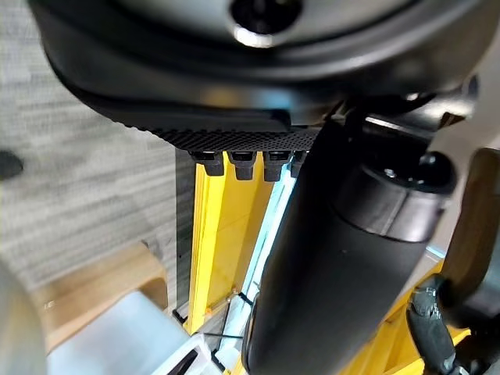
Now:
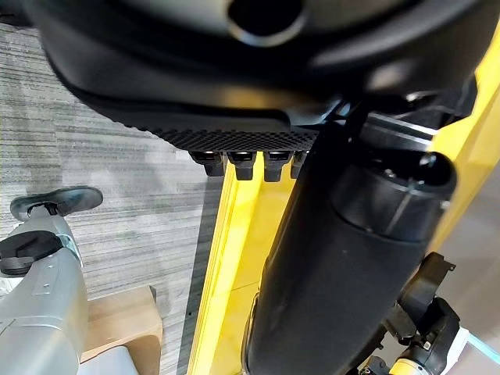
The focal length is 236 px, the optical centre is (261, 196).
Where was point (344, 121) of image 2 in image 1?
on the gripper
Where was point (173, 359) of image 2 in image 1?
[172, 294]
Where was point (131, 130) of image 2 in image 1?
hidden
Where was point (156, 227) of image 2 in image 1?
[136, 188]
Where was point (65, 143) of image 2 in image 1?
[31, 118]
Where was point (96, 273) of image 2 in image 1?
[91, 238]
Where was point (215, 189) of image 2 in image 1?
hidden
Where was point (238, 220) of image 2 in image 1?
hidden
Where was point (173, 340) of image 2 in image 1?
[170, 279]
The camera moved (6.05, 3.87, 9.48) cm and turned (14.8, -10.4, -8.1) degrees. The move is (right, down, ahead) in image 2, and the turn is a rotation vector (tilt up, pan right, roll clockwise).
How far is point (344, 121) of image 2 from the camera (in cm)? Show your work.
In image 1: it moves with the camera, so can't triangulate
Depth by eye ≈ 5.7 cm
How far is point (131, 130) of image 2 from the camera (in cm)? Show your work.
In image 1: hidden, so can't triangulate
Depth by eye ≈ 60.6 cm
